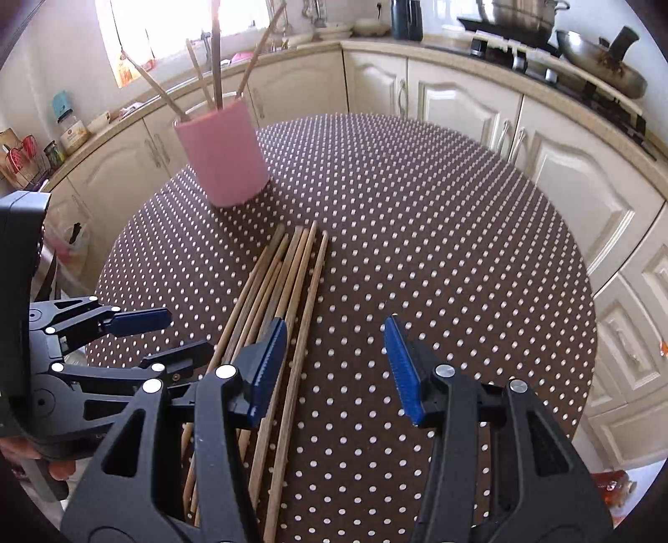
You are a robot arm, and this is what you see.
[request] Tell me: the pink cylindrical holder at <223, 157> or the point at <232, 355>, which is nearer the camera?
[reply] the point at <232, 355>
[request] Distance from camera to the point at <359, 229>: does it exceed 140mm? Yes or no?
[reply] yes
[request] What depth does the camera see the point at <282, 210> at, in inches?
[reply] 9.8in
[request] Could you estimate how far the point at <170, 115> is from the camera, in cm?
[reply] 69.4cm
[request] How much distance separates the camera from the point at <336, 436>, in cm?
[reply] 12.4cm
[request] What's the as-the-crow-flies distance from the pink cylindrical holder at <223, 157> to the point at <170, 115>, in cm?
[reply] 80.8cm
